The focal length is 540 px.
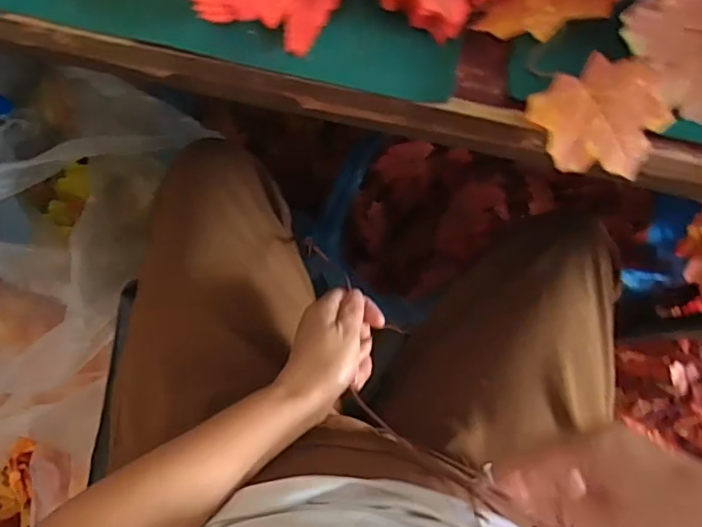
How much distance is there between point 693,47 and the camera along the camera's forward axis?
0.338 metres

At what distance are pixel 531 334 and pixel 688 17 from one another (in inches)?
10.96

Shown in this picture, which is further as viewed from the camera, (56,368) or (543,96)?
(56,368)

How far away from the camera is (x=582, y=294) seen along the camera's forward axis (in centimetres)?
55.8

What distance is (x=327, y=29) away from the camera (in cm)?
33.5

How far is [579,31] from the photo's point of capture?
0.340 m

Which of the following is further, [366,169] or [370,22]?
[366,169]

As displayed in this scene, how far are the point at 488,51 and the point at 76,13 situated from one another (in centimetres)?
25.1

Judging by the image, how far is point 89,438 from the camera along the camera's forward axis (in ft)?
1.806

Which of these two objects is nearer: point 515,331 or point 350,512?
point 350,512

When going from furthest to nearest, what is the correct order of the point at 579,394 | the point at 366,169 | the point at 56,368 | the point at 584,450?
the point at 366,169, the point at 56,368, the point at 579,394, the point at 584,450

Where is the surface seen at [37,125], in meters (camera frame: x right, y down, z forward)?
(-0.390, -0.171, 0.633)

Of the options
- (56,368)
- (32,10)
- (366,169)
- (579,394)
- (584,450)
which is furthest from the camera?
(366,169)

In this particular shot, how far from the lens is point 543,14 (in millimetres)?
337

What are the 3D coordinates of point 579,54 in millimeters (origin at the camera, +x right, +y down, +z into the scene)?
(130, -121, 338)

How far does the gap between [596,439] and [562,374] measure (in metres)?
0.154

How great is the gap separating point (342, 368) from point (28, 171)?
455mm

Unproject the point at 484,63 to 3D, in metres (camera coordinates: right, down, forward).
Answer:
(0.078, -0.120, 0.343)

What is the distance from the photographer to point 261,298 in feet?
1.629

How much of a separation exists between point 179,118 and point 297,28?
417mm

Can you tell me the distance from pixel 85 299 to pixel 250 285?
0.848 ft

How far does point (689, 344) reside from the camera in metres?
0.927

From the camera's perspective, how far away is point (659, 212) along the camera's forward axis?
88.8cm
